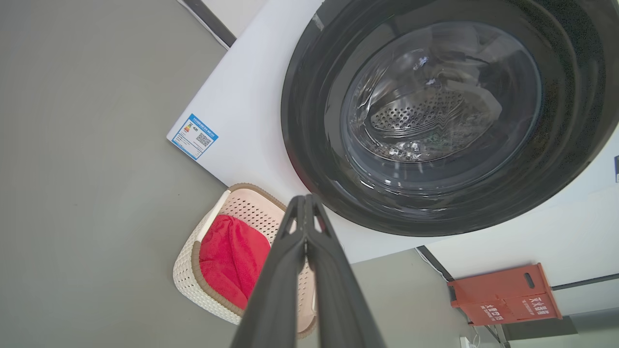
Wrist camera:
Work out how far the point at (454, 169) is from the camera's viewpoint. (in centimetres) 43.6 cm.
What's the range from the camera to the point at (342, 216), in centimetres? The depth is 50.4 cm.
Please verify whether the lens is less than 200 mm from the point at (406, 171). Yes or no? no
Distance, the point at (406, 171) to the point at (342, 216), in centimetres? It comes to 16.1 cm.
